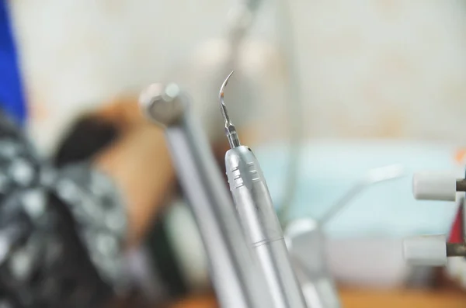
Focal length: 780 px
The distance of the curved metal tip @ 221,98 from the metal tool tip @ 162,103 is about 3.2 centimetres.
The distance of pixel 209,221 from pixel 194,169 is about 1.7 centimetres.
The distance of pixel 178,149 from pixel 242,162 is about 4.7 centimetres.
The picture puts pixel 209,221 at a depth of 22.8 centimetres.
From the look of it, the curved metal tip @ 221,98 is 21.8 centimetres from the camera.
